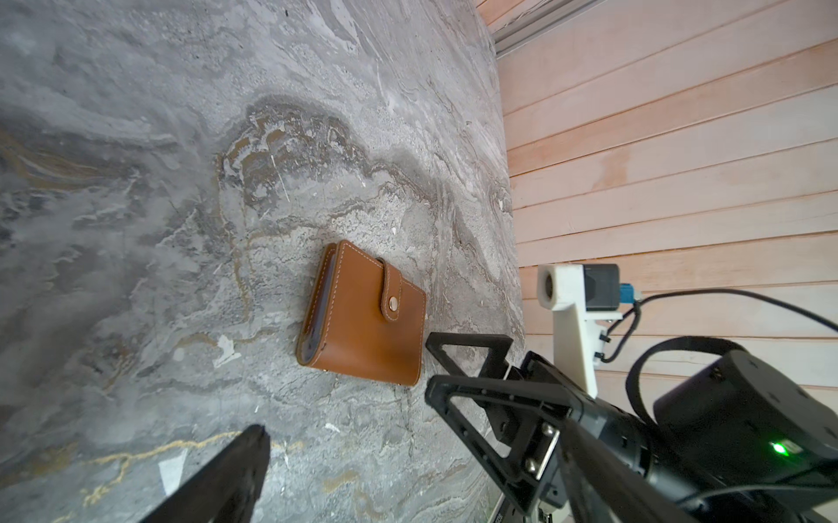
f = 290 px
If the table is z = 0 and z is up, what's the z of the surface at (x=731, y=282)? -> 29.9 cm
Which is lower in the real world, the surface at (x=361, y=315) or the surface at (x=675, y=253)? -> The surface at (x=361, y=315)
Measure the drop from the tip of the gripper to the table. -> 9.9 cm
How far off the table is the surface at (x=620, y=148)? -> 17.8 cm
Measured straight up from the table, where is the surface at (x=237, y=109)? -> 0.0 cm
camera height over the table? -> 16.0 cm
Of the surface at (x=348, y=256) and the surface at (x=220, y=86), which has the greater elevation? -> The surface at (x=348, y=256)
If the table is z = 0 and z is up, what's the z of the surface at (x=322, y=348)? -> 2.1 cm
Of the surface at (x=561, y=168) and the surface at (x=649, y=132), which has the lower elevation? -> The surface at (x=561, y=168)
